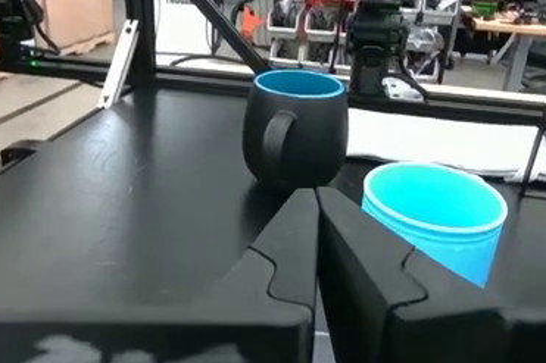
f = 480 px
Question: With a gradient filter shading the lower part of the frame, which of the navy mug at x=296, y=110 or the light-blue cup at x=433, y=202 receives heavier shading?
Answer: The light-blue cup

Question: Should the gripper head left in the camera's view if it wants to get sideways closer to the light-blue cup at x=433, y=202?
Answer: No

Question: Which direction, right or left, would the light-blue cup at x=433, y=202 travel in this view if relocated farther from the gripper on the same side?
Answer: Right

